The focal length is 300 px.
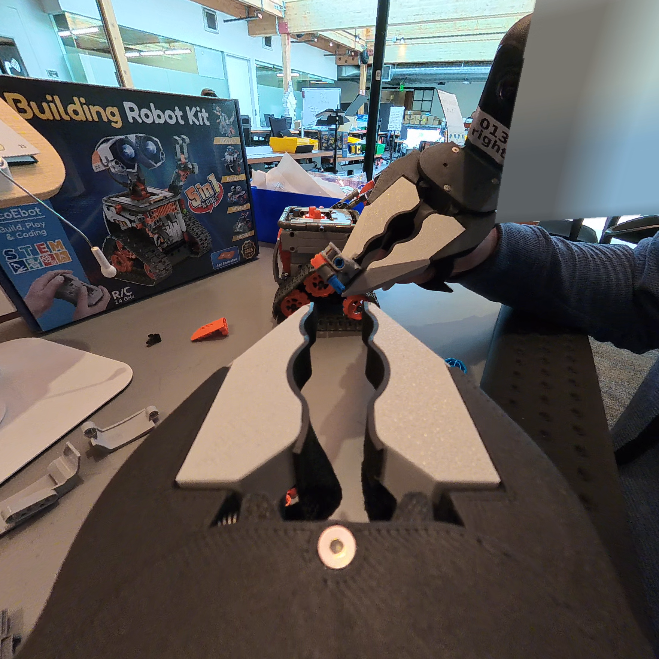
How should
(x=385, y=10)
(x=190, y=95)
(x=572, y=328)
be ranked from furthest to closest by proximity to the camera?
1. (x=385, y=10)
2. (x=190, y=95)
3. (x=572, y=328)

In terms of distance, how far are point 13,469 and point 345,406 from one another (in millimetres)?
238

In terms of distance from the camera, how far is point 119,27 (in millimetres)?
5050

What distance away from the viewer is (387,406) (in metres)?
0.079

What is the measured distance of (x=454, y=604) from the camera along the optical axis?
0.135 ft

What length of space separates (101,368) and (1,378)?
7.9cm

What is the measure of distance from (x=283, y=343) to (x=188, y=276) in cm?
40.9

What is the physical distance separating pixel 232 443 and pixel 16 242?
38.1 cm

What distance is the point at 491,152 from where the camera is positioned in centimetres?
22.9

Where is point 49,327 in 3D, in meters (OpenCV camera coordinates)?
(-0.309, -0.001, 0.345)

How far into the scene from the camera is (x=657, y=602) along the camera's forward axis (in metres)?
0.148

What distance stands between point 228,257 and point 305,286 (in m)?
0.201

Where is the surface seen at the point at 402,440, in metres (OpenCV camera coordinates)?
(0.017, 0.026, 0.070)

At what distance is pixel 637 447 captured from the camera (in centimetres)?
21.5

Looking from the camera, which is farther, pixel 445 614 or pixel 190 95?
pixel 190 95

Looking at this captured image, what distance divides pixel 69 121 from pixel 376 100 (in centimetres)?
141.9

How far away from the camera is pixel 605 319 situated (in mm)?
330

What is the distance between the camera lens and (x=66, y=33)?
4.981m

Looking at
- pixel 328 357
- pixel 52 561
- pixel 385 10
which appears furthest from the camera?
pixel 385 10

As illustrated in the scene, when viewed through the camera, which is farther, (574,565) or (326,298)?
(326,298)

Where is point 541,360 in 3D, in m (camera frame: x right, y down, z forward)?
(0.216, 0.032, 0.298)

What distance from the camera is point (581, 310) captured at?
33.1cm

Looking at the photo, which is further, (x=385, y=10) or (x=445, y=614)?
(x=385, y=10)
